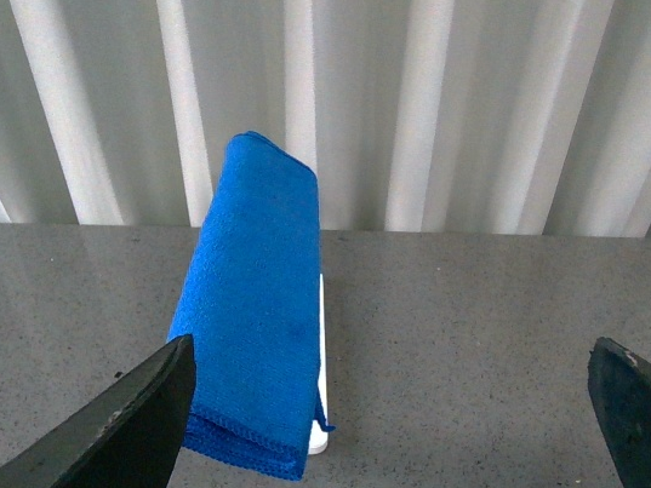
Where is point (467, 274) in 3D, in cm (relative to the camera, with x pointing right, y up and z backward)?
(18.4, -3.9, -62.1)

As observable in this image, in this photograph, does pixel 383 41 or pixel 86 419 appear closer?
pixel 86 419

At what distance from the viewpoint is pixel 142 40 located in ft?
1.97

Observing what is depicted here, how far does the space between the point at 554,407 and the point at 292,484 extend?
0.25 metres

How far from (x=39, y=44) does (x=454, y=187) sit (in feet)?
1.79

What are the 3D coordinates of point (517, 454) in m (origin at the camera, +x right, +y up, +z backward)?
(0.158, -0.174, -0.387)

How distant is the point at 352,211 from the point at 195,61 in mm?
289

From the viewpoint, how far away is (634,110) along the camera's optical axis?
0.61 meters

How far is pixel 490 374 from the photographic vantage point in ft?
1.53

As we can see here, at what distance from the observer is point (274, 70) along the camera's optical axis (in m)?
0.61

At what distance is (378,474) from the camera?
0.37 m

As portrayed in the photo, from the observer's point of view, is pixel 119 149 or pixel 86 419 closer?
pixel 86 419

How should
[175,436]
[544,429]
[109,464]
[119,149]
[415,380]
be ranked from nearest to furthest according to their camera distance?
1. [109,464]
2. [175,436]
3. [544,429]
4. [415,380]
5. [119,149]

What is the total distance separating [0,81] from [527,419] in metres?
0.72

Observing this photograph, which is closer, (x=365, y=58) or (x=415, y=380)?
(x=415, y=380)

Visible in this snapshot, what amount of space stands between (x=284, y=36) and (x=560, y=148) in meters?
0.39

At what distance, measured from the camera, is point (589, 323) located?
535mm

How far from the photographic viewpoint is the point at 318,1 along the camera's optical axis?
0.54 meters

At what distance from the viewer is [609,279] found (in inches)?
24.25

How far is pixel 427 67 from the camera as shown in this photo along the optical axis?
57.6 cm

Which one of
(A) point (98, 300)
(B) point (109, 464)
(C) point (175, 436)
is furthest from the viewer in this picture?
(A) point (98, 300)

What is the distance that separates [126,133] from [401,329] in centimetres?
44.7

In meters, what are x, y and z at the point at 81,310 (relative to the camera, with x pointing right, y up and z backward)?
(-0.271, -0.074, -0.545)
